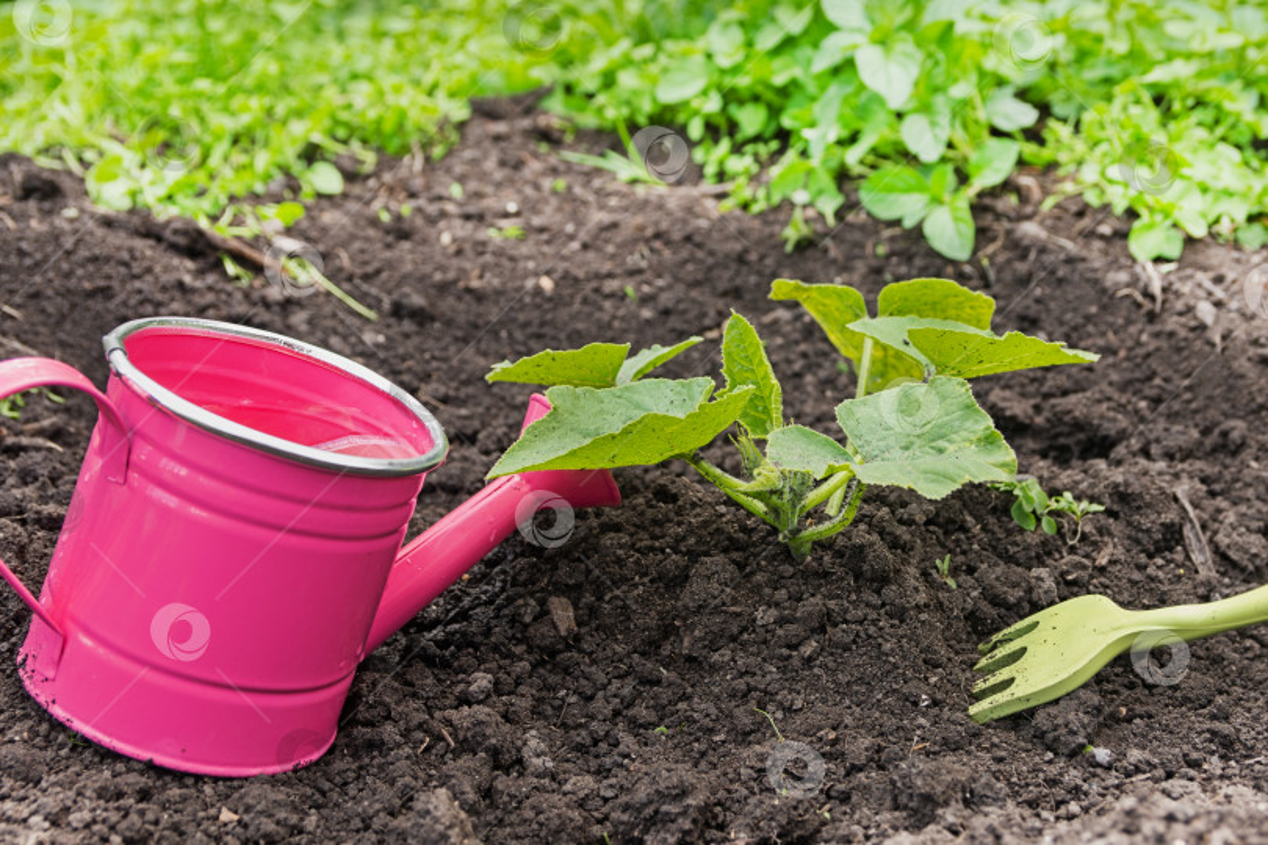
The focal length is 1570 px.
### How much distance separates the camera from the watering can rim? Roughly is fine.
533 millimetres

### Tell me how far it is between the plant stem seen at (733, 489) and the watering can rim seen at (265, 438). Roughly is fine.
195 millimetres

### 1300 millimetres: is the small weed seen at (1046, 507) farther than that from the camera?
no

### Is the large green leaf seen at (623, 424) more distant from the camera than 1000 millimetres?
no

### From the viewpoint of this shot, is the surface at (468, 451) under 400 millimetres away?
no

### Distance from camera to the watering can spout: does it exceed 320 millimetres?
yes

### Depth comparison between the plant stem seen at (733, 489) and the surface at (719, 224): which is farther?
the surface at (719, 224)

